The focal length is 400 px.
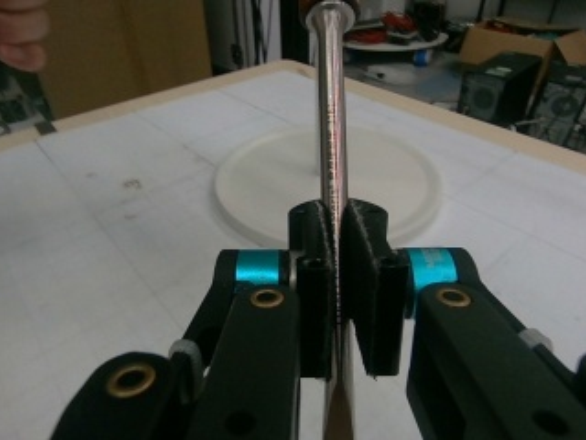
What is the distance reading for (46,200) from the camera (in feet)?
1.21

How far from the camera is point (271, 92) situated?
58.1cm

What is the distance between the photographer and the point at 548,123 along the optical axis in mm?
1560

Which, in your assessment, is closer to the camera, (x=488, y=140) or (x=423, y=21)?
(x=488, y=140)

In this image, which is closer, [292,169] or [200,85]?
[292,169]

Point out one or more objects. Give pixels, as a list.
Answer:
- steel rod (330, 110)

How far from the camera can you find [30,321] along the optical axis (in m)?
0.26

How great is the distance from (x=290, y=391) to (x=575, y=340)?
25.9 cm

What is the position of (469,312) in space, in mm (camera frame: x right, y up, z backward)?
(28, -15, -63)

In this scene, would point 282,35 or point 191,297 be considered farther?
point 282,35

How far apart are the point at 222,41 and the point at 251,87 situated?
1825mm

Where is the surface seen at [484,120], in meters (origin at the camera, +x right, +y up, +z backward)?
(0.770, 0.402, -1.595)

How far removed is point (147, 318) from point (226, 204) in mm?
117

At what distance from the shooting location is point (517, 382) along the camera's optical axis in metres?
0.05

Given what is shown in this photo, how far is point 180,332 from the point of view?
0.25 metres

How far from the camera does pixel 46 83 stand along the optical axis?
1.52 metres

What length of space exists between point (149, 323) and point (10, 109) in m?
2.45

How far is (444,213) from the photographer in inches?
13.37
